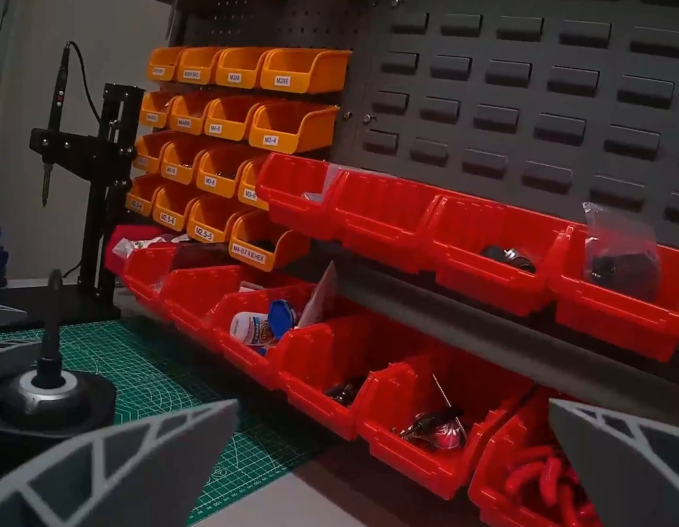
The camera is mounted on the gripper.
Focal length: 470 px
For point (642,199) versus the screwdriver at (50,367), the deeper object is point (642,199).
Of point (187,400) and point (226,516), nearest the camera position is point (226,516).
Point (499,257) sits 423 mm from the camera.
Measured point to point, point (499,257) and the screwdriver at (50,367) are 358 mm apart.
Seen from the camera, of point (106,57) and point (586,142) the further one is point (106,57).
